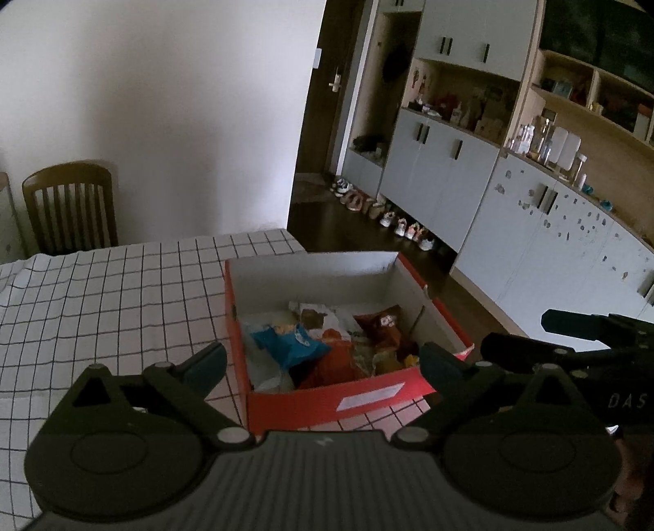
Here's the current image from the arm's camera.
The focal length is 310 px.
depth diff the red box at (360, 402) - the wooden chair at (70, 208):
-55 cm
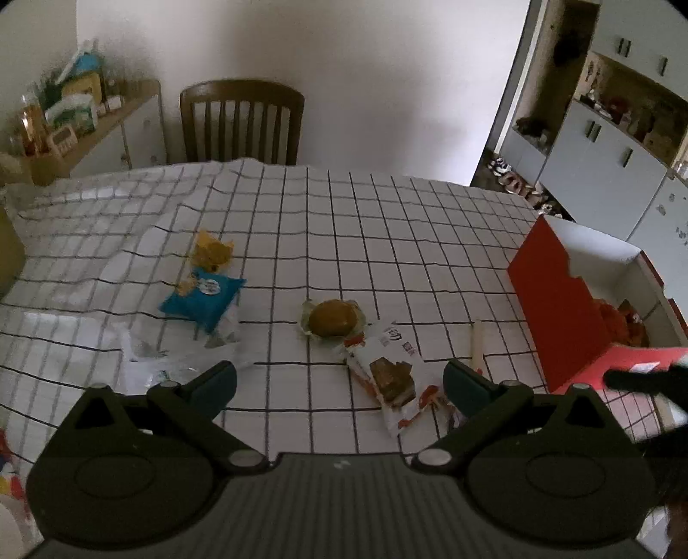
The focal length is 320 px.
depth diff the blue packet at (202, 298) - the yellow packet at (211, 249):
-5 cm
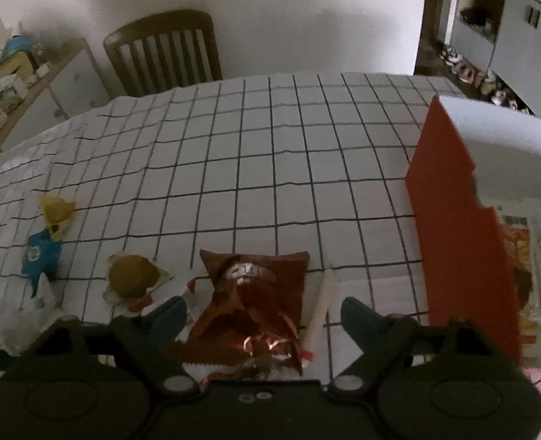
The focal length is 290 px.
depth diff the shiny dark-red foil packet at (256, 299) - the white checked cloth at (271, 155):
-14 cm
